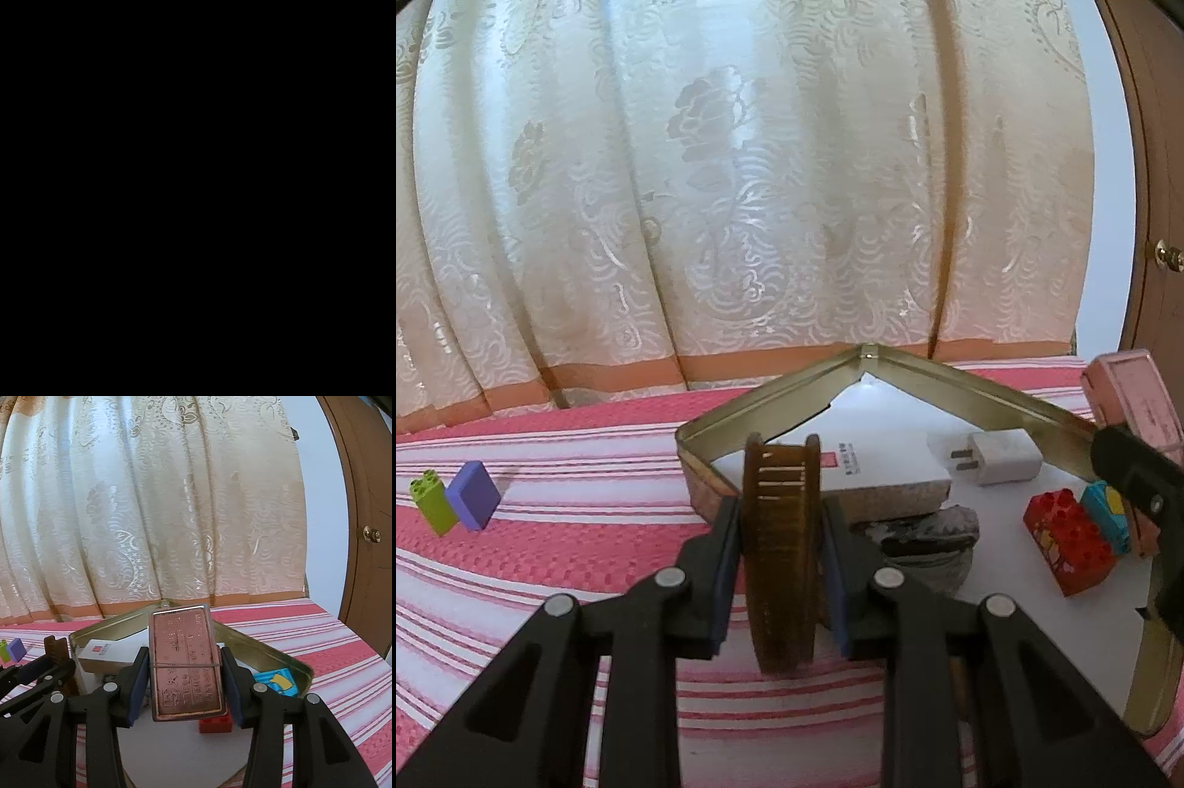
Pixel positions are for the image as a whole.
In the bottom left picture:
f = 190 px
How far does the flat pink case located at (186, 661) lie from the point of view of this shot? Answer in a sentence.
That's 103 mm.
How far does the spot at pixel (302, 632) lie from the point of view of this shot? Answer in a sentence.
That's 302 mm.
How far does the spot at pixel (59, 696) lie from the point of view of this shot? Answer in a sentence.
That's 56 mm.
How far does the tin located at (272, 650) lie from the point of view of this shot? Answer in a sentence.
That's 193 mm.
